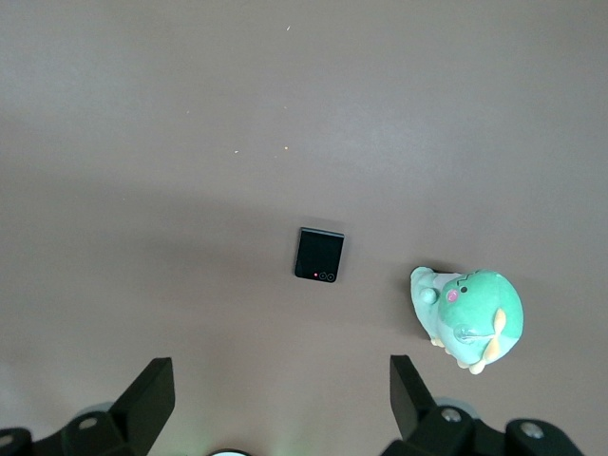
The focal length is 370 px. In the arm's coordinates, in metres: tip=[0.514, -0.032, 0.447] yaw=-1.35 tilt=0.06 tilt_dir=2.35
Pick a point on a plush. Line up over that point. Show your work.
Plush: at (469, 313)
Spot straight below the gripper: (310, 225)
Offset right in the image: about 0.200 m
Offset up in the image: about -0.089 m
Image right, in the arm's axes = (cos(yaw), sin(yaw)) = (cos(-1.35), sin(-1.35)) = (0.219, -0.976)
Image up, in the arm's axes = (-sin(yaw), cos(yaw)) = (0.976, 0.219)
Move = offset right * image right + offset up * image up = 0.200 * (0.219, -0.976) + (-0.089) * (0.976, 0.219) = (-0.043, -0.215) m
Goal = tip + move = (0.514, -0.032) + (-0.043, -0.215) = (0.471, -0.247) m
Length of the move = sqrt((-0.043)^2 + (-0.215)^2) = 0.219 m
Already lined up (within 0.02 m)? 0.219 >= 0.02, so no
